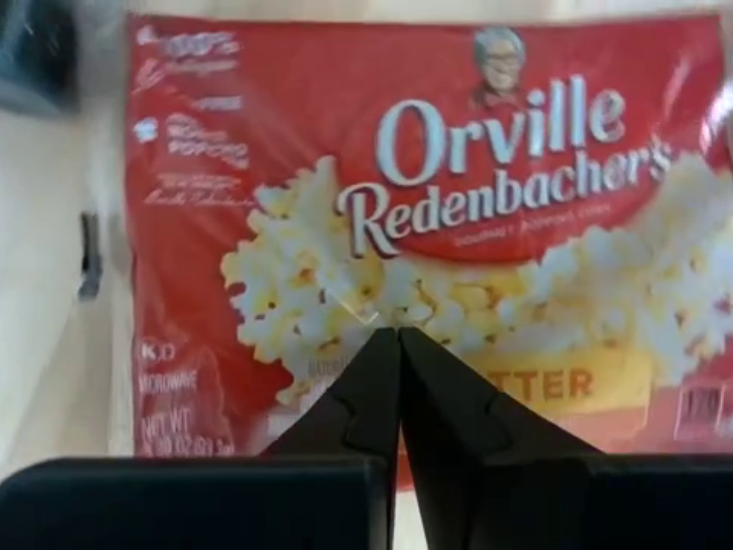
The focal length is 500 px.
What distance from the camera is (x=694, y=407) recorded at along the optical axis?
0.110 metres

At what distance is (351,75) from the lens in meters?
0.104

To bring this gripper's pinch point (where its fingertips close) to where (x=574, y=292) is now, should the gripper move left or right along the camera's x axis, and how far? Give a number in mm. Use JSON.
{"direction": "right", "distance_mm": 35}

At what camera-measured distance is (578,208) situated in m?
0.107

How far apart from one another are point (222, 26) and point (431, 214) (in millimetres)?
58

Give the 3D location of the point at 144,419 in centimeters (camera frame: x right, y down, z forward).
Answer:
(-4.5, 2.9, 10.0)

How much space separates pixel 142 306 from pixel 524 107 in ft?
0.294

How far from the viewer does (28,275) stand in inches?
4.39

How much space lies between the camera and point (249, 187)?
101mm

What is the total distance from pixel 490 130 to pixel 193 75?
6.3 centimetres

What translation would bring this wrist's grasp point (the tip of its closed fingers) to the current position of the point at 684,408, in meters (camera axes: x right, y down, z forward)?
(0.061, 0.012, 0.000)

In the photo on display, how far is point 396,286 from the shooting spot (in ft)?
0.345

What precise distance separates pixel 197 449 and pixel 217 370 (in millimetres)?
17

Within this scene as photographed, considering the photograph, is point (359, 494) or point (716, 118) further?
point (716, 118)

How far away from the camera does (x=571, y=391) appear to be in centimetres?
10.8

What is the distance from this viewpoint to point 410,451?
91 mm

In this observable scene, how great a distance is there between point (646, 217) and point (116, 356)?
122mm

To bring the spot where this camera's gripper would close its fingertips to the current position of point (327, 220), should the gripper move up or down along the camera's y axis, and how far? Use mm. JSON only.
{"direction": "up", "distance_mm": 29}

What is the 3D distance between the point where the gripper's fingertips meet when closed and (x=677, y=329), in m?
0.059

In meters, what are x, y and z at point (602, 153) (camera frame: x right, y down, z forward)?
(0.051, -0.026, 0.108)

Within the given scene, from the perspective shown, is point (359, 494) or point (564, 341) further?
point (564, 341)

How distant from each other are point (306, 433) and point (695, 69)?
0.115m

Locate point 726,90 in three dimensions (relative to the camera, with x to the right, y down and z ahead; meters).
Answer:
(0.081, -0.042, 0.112)

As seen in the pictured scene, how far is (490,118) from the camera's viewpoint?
0.347 feet
